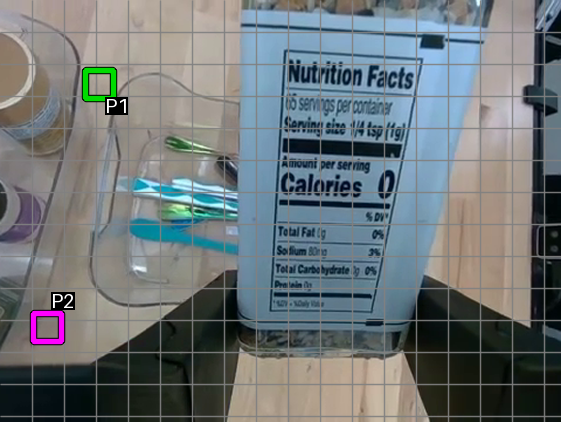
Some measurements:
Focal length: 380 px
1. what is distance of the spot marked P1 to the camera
It's 36.9 cm away.
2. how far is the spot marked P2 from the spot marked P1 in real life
About 23.1 cm.
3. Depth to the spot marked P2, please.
The depth is 33.0 cm.
